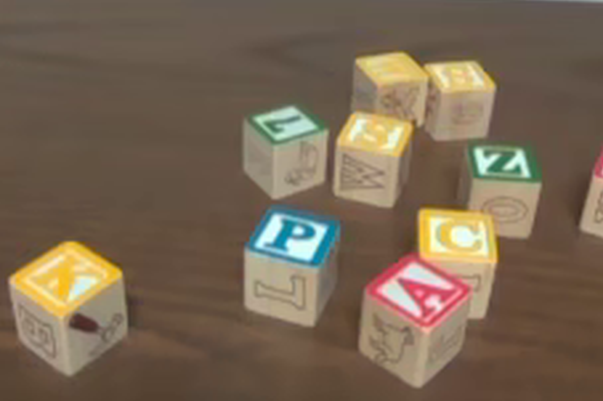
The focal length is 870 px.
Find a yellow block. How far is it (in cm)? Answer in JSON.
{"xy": [67, 274], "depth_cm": 31.5}
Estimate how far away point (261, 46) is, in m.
0.543
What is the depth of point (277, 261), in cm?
32.4
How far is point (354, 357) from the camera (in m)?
0.323
